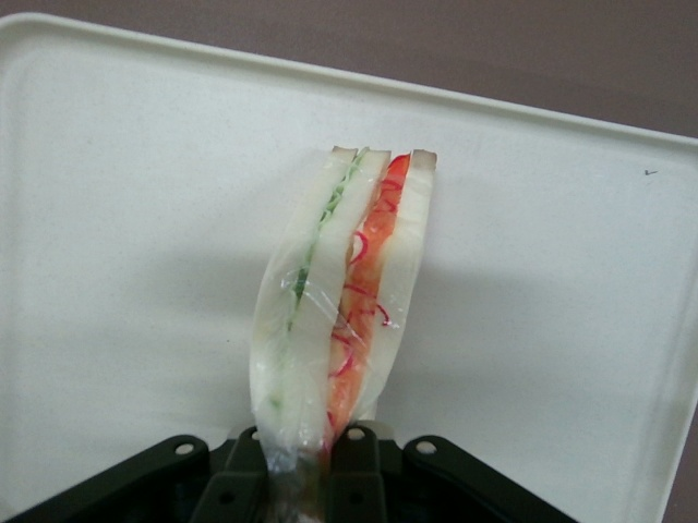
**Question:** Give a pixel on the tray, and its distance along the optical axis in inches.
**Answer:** (x=131, y=240), 8.1 inches

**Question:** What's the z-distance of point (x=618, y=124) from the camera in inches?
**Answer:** 8.3 inches

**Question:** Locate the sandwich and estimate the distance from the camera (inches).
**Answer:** (x=337, y=306), 5.1 inches

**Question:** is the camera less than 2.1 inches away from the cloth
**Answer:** can't see any cloth

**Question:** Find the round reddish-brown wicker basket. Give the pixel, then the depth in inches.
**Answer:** no round reddish-brown wicker basket visible

